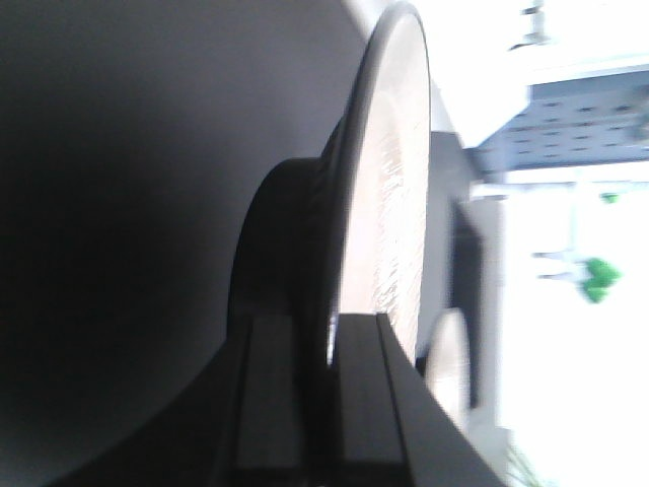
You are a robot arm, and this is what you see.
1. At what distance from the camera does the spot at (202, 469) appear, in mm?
about 60 millimetres
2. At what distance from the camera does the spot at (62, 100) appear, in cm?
about 17.8 centimetres
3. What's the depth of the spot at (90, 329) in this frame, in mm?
about 184 millimetres
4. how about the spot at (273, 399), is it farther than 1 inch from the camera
yep
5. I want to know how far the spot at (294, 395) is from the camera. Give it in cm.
about 8.0 centimetres
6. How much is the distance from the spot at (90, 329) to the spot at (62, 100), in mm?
about 82 millimetres
